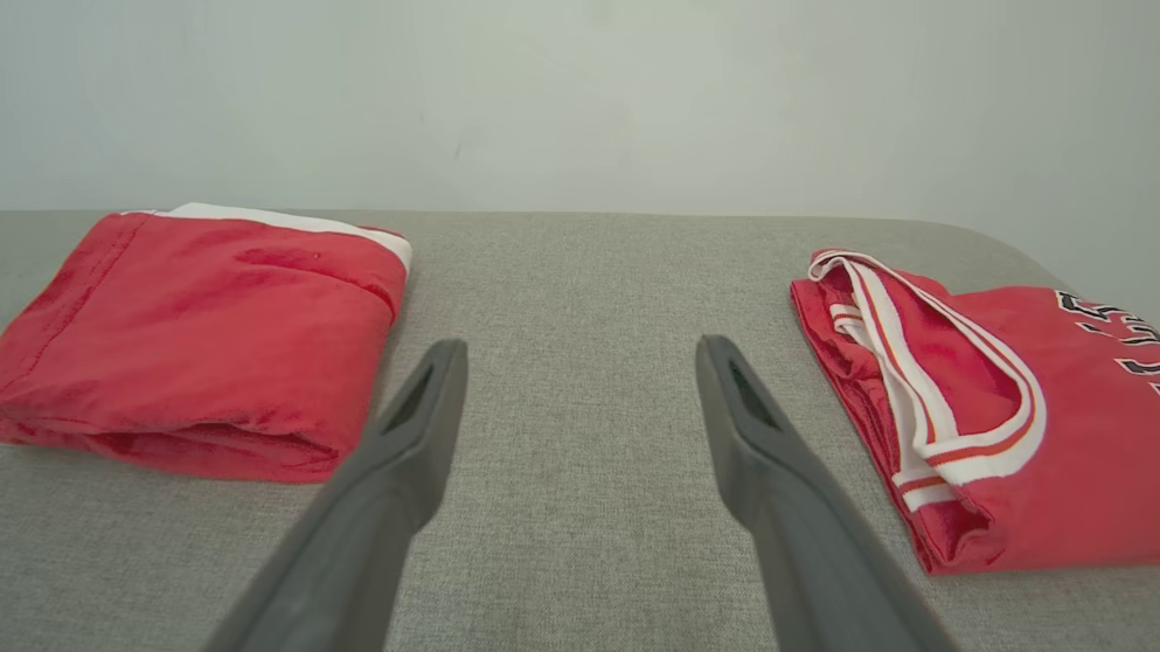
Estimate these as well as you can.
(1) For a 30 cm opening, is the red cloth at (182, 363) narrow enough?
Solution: Yes
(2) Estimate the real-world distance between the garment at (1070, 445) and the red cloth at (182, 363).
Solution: Roughly 34.2 cm
